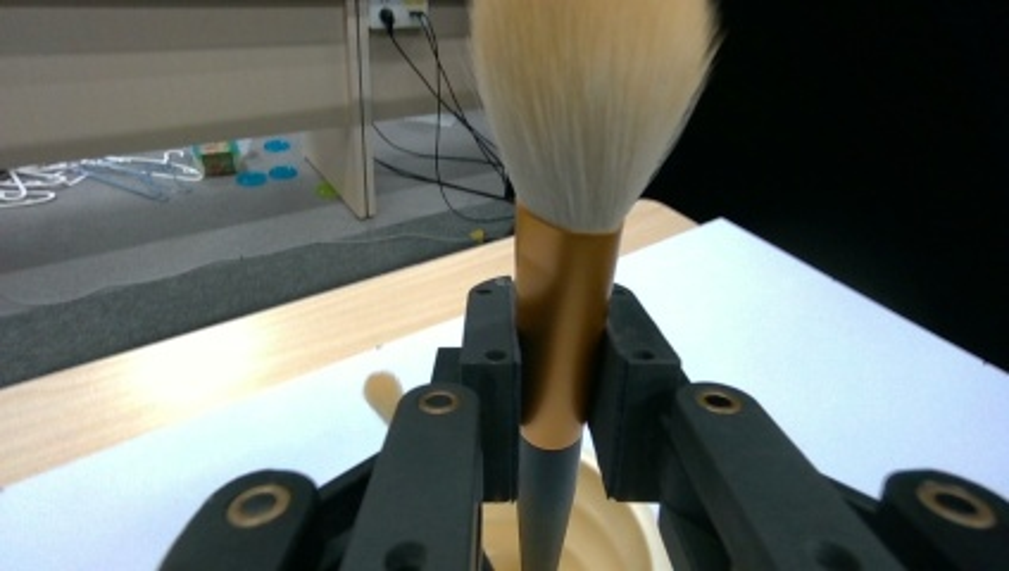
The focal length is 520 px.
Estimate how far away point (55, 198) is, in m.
1.564
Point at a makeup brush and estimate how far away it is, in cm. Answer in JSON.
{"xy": [591, 65], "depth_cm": 6.3}
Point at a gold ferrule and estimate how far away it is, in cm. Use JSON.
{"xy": [565, 260], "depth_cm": 7.9}
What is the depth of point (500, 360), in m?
0.078
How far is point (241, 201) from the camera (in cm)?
169.1
